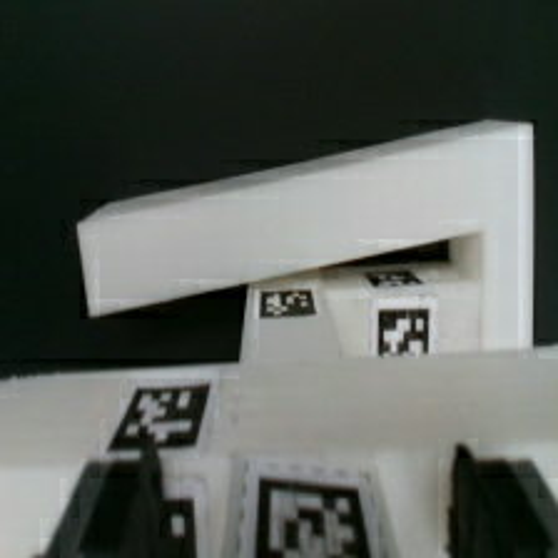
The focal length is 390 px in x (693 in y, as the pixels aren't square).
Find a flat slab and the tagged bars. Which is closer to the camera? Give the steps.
Flat slab: pixel (300, 212), depth ≈ 14.9 cm
Tagged bars: pixel (163, 412), depth ≈ 9.1 cm
Comparison: 9.1 < 14.9
Answer: tagged bars
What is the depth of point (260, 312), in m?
0.142
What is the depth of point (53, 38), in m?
0.161
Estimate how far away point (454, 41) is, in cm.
16.5
